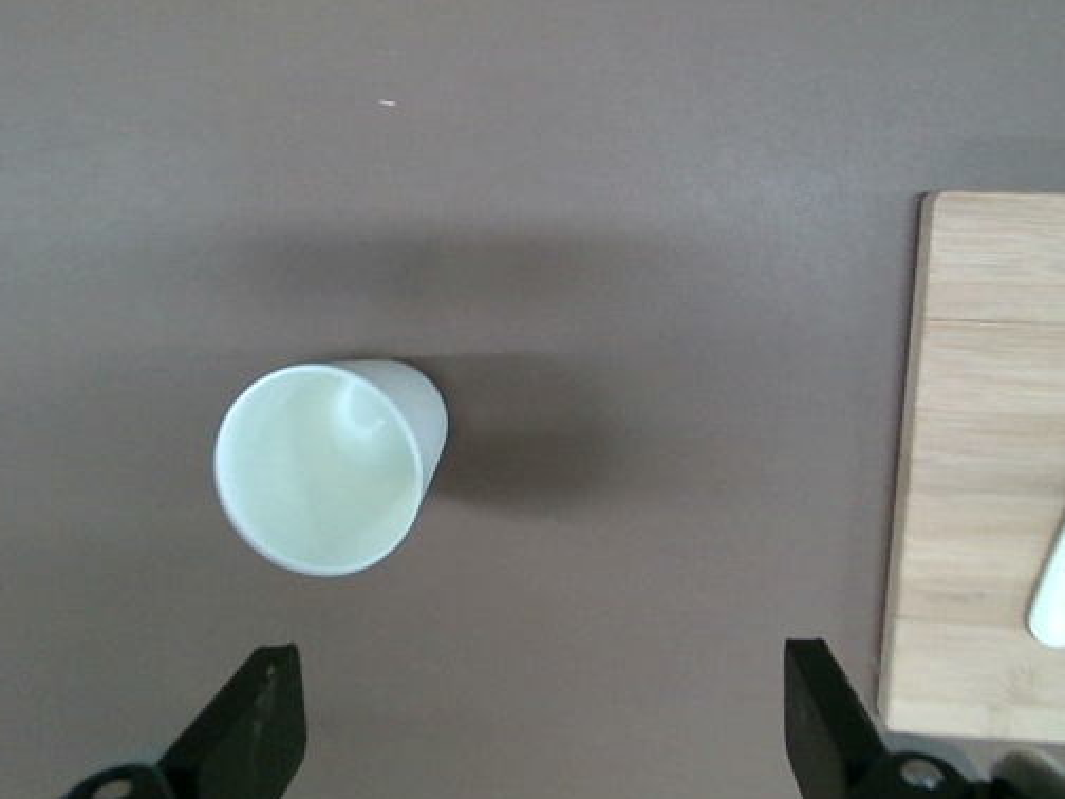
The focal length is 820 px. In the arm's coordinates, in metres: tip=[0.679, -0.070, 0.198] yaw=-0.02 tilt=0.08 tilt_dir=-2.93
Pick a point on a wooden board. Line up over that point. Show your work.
Wooden board: pixel (1025, 277)
Where the gripper would land: (603, 431)
Gap right in the picture ≈ 0.172 m
Gap up in the picture ≈ 0.065 m
Picture right, in the arm's axes = (cos(yaw), sin(yaw)) = (cos(-0.02), sin(-0.02)) = (1.000, -0.020)
Picture up, in the arm's axes = (-sin(yaw), cos(yaw)) = (0.020, 1.000)
Move = gap right × picture right + gap up × picture up = 0.172 × (1.000, -0.020) + 0.065 × (0.020, 1.000) = (0.173, 0.062) m
Goal = tip + move = (0.679, -0.070) + (0.173, 0.062) = (0.852, -0.008) m
Distance to move = √(0.173² + 0.062²) = 0.184 m
Lined up before moving (within 0.02 m)? 0.184 ≥ 0.02, so no
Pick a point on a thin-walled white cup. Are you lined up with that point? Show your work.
Thin-walled white cup: pixel (326, 447)
Where the gripper would land: (603, 431)
Gap right in the picture ≈ -0.117 m
Gap up in the picture ≈ -0.002 m
Picture right, in the arm's axes = (cos(yaw), sin(yaw)) = (cos(-0.02), sin(-0.02)) = (1.000, -0.020)
Picture up, in the arm's axes = (-sin(yaw), cos(yaw)) = (0.020, 1.000)
Move = gap right × picture right + gap up × picture up = -0.117 × (1.000, -0.020) + (-0.002) × (0.020, 1.000) = (-0.117, 0.000) m
Goal = tip + move = (0.679, -0.070) + (-0.117, 0.000) = (0.562, -0.070) m
Distance to move = √((-0.117)² + 0.000²) = 0.117 m
Lined up (within 0.02 m)? 0.117 ≥ 0.02, so no
